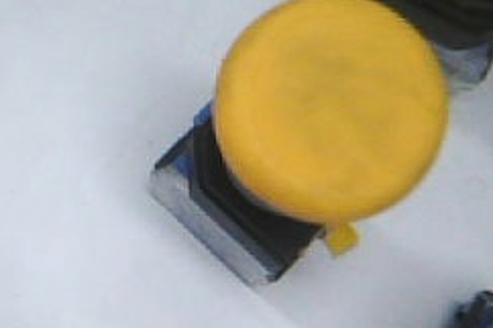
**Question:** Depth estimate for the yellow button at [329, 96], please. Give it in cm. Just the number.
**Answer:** 16.1

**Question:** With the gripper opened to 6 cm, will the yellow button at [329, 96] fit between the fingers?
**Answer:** yes

